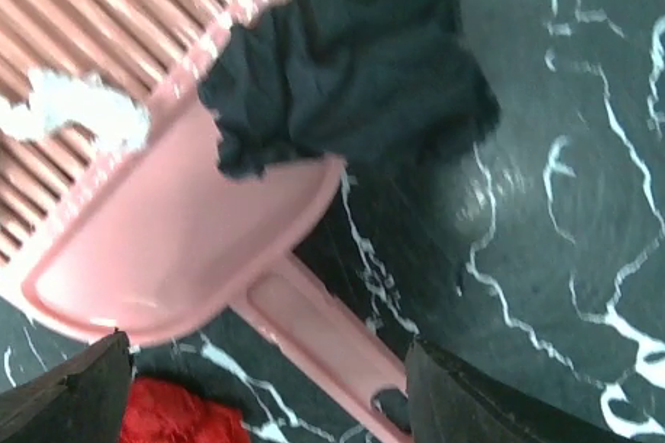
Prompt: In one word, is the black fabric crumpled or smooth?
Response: Crumpled

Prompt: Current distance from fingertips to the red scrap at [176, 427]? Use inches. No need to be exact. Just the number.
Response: 2

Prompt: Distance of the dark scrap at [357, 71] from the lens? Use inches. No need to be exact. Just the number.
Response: 5

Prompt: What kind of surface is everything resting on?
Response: A dark, marble-look surface

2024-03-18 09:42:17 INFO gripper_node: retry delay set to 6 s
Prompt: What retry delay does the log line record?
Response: 6 s

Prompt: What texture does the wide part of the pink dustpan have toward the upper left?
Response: It has a row of raised parallel ridges.

